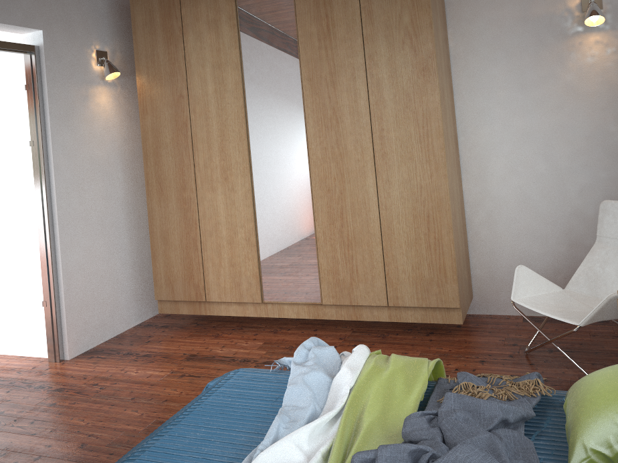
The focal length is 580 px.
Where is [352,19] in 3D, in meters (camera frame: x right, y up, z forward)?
(0.27, 1.33, 3.50)

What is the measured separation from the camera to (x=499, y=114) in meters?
3.85

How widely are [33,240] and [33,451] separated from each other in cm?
158

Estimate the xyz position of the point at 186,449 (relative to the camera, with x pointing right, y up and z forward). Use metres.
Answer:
(-0.42, -0.73, 2.16)

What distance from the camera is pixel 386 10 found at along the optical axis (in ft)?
11.2

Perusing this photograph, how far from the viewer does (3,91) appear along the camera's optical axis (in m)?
3.93

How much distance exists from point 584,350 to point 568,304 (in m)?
0.31

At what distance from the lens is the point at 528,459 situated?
175 cm

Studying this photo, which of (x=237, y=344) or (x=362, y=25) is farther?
(x=237, y=344)

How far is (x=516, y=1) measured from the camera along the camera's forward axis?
366 cm

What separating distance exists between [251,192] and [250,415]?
6.21ft

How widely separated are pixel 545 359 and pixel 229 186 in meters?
2.20

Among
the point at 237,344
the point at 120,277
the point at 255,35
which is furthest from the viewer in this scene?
the point at 120,277

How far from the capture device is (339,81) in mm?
3612

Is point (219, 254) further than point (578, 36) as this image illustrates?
Yes

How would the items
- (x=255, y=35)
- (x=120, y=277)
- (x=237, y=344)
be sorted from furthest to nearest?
1. (x=120, y=277)
2. (x=237, y=344)
3. (x=255, y=35)

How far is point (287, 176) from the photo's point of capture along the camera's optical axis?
388cm

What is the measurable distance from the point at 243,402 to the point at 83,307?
2132 mm

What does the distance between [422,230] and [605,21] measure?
1.76 metres

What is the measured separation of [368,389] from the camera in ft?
7.50

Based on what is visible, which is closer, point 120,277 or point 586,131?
point 586,131

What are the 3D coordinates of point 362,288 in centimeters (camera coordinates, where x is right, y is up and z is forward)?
(34, -35, 382)

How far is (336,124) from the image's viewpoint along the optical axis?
3676mm
